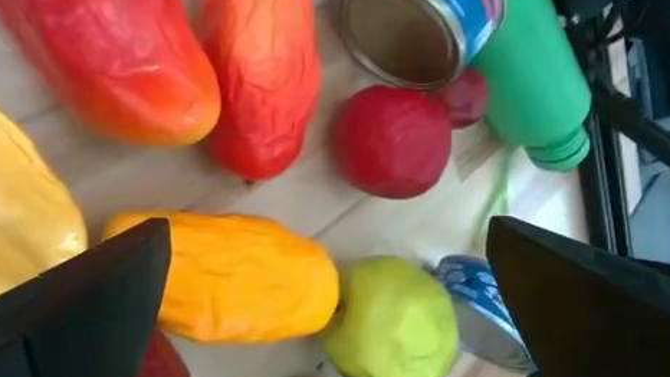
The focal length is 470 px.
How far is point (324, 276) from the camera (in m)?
0.22
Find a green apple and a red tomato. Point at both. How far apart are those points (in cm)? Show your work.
Green apple: at (390, 323), depth ≈ 23.3 cm
Red tomato: at (390, 140), depth ≈ 24.3 cm
Gap across the image ≈ 9.2 cm
Depth gap = 24.3 − 23.3 = 1.0 cm
Straight-line distance = √(gap across the image² + depth gap²) = √(9.2² + 1.0²) = 9.3 cm
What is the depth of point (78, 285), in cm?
7.1
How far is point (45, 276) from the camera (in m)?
0.07
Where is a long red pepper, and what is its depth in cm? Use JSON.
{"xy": [76, 9], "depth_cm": 14.6}
